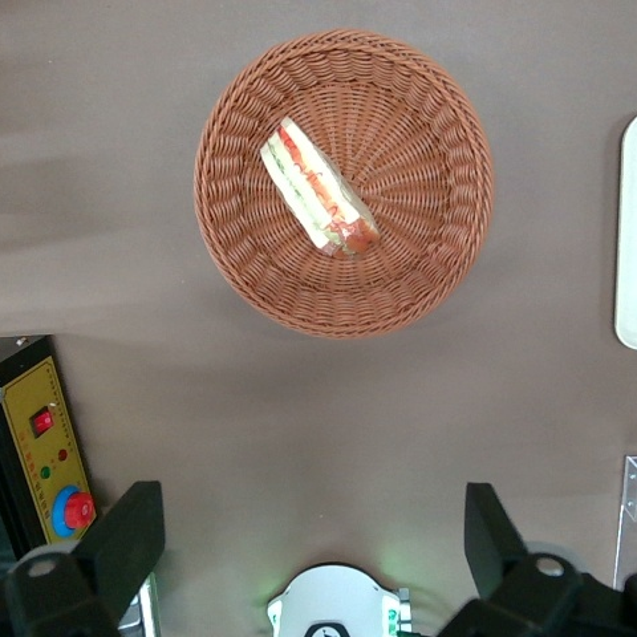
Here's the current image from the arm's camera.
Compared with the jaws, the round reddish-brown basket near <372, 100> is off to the right.
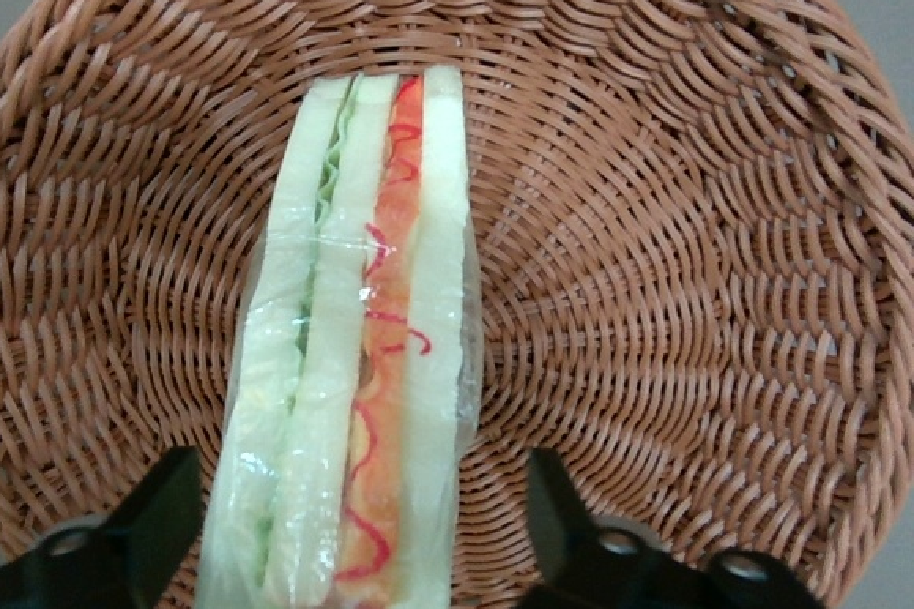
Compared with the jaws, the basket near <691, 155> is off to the right.
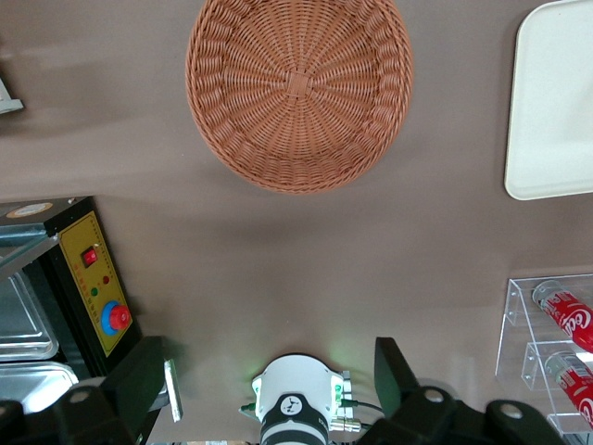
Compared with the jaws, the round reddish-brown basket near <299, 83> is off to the right.
